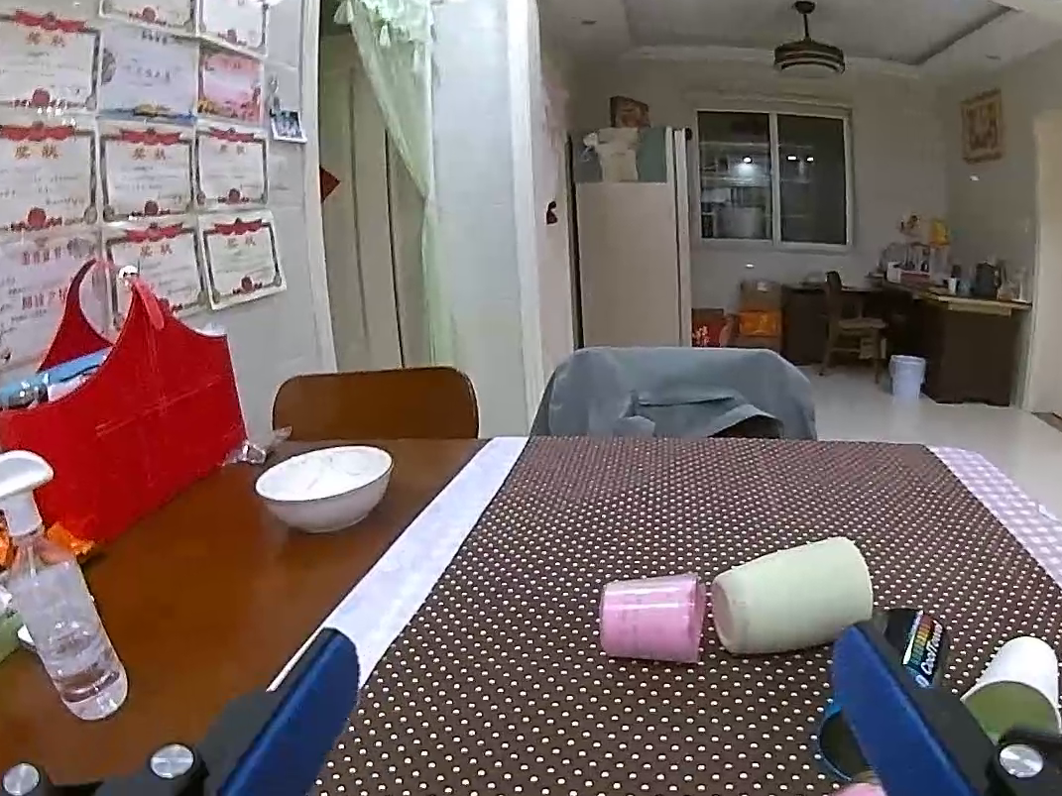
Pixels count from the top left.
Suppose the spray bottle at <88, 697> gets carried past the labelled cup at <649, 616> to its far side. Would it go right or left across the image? Right
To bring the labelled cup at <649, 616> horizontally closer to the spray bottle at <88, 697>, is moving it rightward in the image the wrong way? Yes
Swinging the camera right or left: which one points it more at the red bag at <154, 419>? Left
